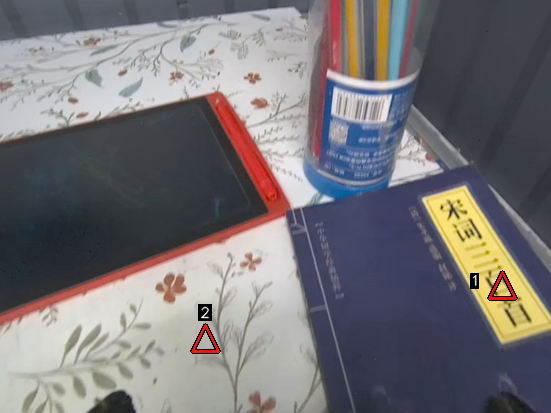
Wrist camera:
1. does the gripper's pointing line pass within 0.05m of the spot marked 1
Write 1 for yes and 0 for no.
0
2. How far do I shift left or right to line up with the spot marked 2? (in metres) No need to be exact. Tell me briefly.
From here, 0.06m left.
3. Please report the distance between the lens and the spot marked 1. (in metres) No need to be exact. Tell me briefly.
I'd say 0.19m.
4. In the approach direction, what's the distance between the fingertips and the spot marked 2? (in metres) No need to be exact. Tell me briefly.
About 0.07m along the axis.
